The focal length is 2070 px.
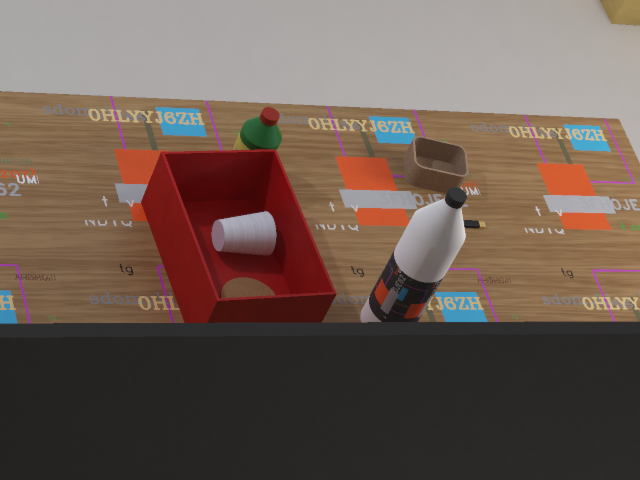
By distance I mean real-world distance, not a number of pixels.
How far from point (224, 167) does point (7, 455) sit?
3.085 feet

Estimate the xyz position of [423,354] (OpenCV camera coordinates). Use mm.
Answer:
(127, 141, 2543)

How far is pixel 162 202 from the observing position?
3.24 m

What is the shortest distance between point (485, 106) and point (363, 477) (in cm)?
211.9

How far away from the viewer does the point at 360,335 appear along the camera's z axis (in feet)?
8.12

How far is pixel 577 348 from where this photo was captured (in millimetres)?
2627

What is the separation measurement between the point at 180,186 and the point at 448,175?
50.0 cm

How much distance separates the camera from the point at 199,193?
3340 millimetres

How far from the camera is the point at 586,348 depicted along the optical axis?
2.63 meters

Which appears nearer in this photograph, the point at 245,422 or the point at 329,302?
the point at 245,422

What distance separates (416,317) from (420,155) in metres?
0.44

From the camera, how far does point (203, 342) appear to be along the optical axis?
7.876ft

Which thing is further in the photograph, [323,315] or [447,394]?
[323,315]

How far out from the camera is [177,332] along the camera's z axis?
2.38 metres

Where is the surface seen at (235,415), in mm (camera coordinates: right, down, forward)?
(-104, 216, 2539)

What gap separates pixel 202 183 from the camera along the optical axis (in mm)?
3323

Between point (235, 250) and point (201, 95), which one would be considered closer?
point (235, 250)
